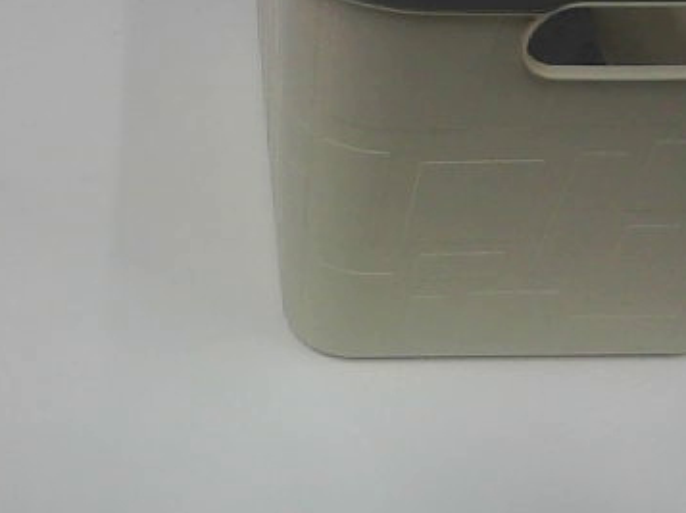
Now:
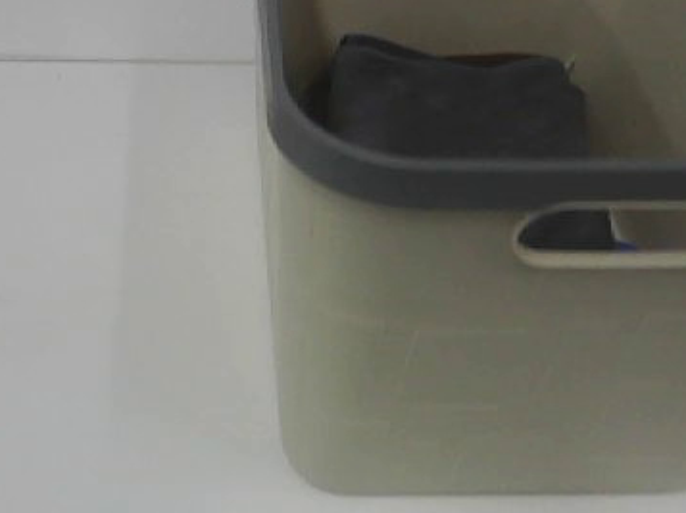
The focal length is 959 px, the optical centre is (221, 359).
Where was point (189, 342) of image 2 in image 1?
[189, 224]
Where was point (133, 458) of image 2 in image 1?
[133, 330]
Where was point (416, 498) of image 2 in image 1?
[419, 367]
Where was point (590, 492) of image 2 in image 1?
[596, 361]
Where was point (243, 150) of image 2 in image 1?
[243, 47]
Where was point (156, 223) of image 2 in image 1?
[155, 114]
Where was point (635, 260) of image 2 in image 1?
[647, 73]
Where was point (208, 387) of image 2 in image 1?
[209, 265]
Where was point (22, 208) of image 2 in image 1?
[19, 100]
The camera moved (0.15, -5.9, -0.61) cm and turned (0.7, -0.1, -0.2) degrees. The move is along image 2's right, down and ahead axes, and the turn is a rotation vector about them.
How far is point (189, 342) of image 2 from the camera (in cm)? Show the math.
In image 1: (189, 224)
Lens distortion: small
With the camera's turn undone = (189, 224) rotated by (-0.7, 0.1, 0.2) degrees = (191, 236)
Disparity in y = 236 − 342 = -106 px
Pixels from centre = 236 − 359 = -123 px
Depth = (focal length × move down − pixels from centre × move ahead) ÷ disparity = (959 × (-5.9) − (-123) × (-0.61)) ÷ (-106) = (-5658.1 − 75.03) ÷ (-106) = -5733.13 ÷ (-106) = 54.1 cm
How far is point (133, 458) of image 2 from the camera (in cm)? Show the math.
In image 1: (133, 330)
Lens distortion: small
With the camera's turn undone = (133, 330) rotated by (-0.7, 0.1, 0.2) degrees = (135, 341)
Disparity in y = 341 − 458 = -117 px
Pixels from centre = 341 − 359 = -18 px
Depth = (focal length × move down − pixels from centre × move ahead) ÷ disparity = (959 × (-5.9) − (-18) × (-0.61)) ÷ (-117) = (-5658.1 − 10.98) ÷ (-117) = -5669.08 ÷ (-117) = 48.5 cm
